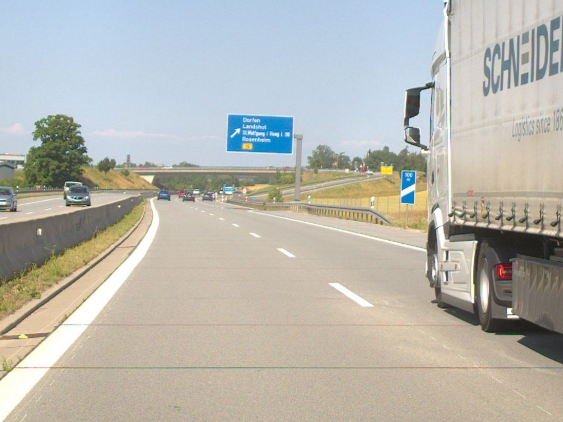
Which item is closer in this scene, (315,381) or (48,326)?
(315,381)

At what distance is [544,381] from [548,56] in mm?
3506

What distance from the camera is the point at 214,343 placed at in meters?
18.0

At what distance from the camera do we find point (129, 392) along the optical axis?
44.9 ft

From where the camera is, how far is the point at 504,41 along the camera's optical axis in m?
18.9

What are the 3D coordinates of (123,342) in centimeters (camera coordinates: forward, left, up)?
(1797, 156, -130)

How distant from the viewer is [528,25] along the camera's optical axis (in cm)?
1751

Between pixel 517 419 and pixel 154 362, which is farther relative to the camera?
pixel 154 362

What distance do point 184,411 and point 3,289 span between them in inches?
492

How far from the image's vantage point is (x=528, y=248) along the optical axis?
17.8 m

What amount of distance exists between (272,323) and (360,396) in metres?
7.05

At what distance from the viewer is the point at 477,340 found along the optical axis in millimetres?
18425

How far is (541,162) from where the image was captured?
55.4ft

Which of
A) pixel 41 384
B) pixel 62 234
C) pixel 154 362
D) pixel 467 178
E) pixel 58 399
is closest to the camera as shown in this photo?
pixel 58 399

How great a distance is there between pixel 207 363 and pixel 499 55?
17.9ft

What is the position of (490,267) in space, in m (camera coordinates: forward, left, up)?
(19.89, -2.27, -0.61)

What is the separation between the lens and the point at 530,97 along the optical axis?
17419mm

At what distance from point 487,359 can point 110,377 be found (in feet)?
11.9

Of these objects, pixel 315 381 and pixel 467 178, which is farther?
pixel 467 178

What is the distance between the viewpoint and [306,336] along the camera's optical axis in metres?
18.8

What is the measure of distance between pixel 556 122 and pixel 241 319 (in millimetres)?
5898

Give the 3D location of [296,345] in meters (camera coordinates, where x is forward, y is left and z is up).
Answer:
(17.58, -0.15, -1.30)

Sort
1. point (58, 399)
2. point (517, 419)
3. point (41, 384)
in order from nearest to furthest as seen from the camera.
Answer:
point (517, 419) → point (58, 399) → point (41, 384)
